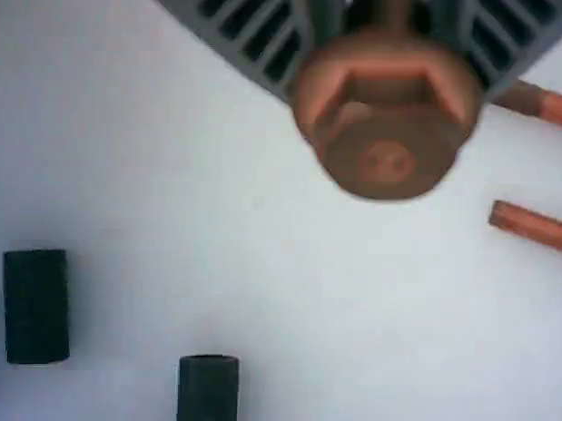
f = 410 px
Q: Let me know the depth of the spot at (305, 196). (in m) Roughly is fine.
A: 0.28
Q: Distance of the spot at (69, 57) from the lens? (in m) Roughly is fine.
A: 0.29
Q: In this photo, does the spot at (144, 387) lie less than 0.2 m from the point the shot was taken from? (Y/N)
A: N
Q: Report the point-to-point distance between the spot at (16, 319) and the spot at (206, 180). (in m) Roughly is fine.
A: 0.15
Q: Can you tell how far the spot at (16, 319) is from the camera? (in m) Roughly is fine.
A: 0.26
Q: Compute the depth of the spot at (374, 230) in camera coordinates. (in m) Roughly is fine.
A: 0.28
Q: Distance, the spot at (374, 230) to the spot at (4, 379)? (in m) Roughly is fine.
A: 0.28
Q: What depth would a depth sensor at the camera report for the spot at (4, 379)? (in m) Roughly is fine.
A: 0.29
